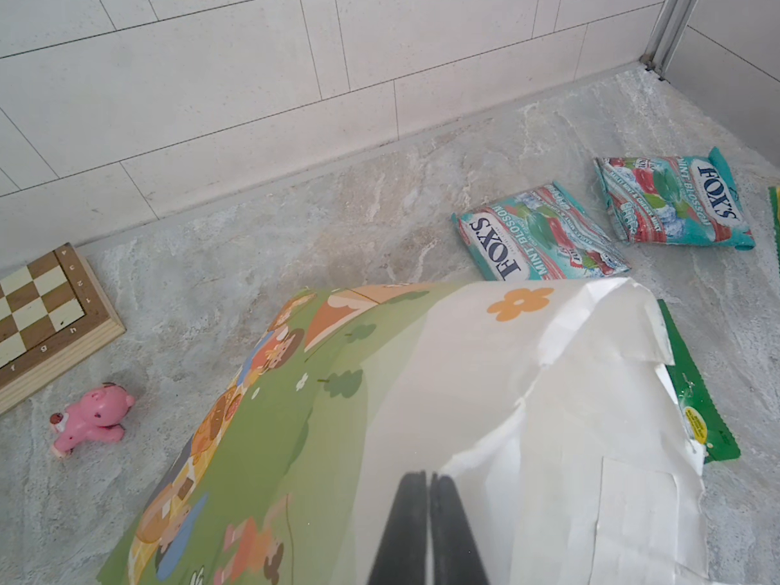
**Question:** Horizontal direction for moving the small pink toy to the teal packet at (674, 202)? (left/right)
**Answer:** right

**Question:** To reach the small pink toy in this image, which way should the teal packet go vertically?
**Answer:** down

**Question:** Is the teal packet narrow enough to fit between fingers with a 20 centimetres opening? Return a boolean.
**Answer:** true

